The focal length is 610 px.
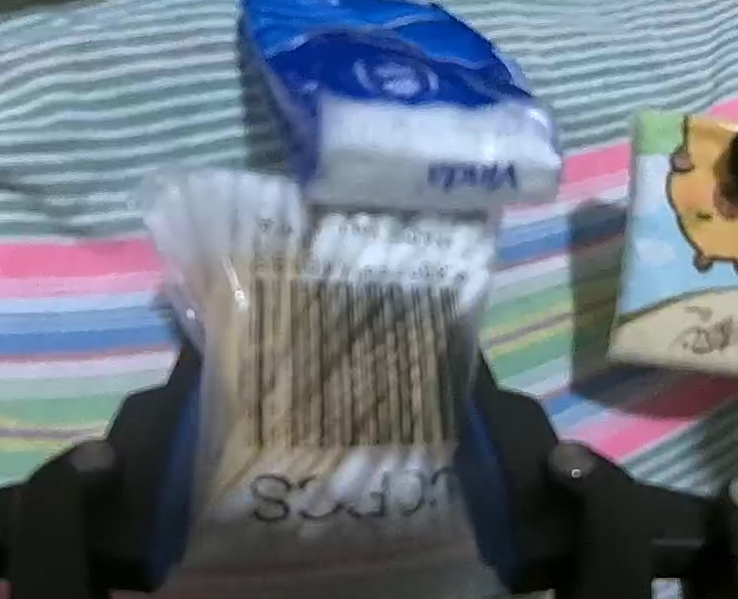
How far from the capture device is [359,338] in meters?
0.099

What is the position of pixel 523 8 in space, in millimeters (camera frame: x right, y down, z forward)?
(52, -93, 179)

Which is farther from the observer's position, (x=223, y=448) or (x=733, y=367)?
(x=733, y=367)

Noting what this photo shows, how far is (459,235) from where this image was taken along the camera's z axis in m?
0.107

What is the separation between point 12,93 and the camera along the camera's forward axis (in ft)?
0.411

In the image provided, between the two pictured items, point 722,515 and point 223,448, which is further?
point 223,448

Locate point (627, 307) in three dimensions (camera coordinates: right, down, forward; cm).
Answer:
(5.9, 0.4, 13.1)

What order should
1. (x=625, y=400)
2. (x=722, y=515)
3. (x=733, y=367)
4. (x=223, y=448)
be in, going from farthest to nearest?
(x=625, y=400) → (x=733, y=367) → (x=223, y=448) → (x=722, y=515)

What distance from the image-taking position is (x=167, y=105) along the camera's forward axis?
138 mm

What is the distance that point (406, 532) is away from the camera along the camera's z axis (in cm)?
10.1

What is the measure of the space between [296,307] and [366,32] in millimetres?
54

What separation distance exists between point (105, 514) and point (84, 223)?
8.3 cm

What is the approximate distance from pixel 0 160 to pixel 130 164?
33 mm

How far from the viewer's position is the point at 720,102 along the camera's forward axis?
19.2cm

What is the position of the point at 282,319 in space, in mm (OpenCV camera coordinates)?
(-14, 3, 96)

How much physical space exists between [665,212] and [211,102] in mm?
114

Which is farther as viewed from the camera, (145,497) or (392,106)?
(392,106)

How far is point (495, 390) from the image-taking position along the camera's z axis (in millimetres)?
102

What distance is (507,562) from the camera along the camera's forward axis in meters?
0.076

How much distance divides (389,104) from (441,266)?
0.095 ft

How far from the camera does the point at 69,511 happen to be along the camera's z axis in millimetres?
67

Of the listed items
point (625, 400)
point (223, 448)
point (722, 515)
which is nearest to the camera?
point (722, 515)

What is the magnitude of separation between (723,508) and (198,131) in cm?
13.4
